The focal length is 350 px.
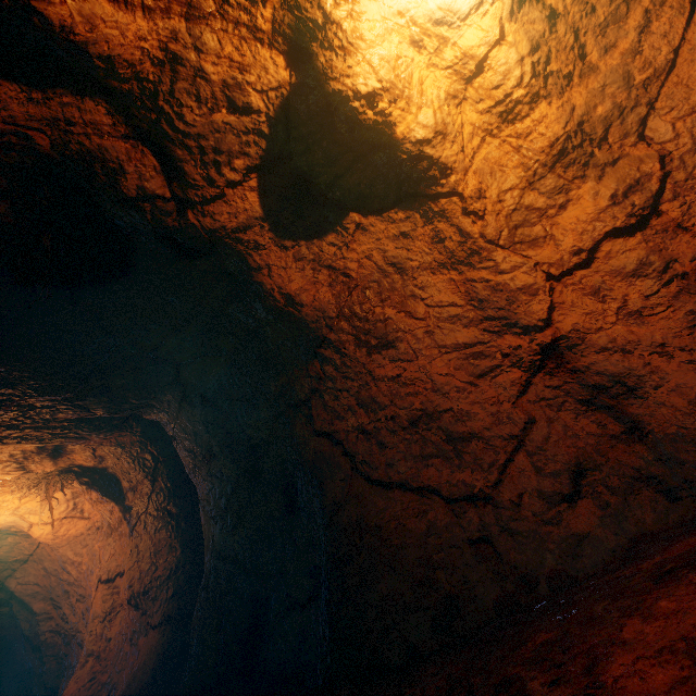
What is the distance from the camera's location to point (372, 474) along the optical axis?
414cm

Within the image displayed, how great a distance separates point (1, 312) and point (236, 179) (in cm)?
338

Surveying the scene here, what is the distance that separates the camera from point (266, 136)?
3631 millimetres

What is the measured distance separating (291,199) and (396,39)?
1853 mm

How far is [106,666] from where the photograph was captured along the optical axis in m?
6.70

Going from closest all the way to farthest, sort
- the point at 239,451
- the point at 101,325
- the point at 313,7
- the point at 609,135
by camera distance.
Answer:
the point at 313,7, the point at 609,135, the point at 101,325, the point at 239,451

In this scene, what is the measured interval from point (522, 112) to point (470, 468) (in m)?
3.57

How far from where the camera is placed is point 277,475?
5.38 metres

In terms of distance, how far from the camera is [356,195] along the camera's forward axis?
410 cm

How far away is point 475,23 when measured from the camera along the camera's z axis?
9.84 ft

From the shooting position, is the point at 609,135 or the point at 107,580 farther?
the point at 107,580

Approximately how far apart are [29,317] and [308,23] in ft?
15.7

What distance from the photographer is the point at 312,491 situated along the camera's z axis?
4.49m

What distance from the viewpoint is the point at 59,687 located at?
845 cm

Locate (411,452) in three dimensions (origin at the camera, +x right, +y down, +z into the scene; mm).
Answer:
(741, 1223, 4055)

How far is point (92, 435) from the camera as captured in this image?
664cm

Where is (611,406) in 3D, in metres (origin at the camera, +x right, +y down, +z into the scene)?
(2.55, 0.56, 3.37)

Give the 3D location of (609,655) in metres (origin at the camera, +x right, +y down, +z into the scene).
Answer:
(1.19, 1.39, 1.58)

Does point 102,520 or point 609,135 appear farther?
point 102,520

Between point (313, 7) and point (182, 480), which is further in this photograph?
point (182, 480)

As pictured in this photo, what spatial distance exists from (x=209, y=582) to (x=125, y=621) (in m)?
3.07

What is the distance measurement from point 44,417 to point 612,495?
307 inches

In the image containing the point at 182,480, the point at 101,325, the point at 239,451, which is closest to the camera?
the point at 101,325
